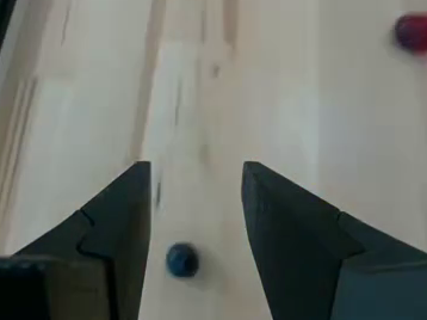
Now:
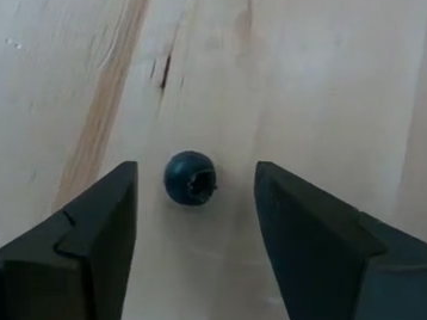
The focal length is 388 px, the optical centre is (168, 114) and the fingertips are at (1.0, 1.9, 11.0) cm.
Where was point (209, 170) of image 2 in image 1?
[194, 256]
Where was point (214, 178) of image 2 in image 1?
[197, 256]
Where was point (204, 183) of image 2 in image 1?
[192, 263]
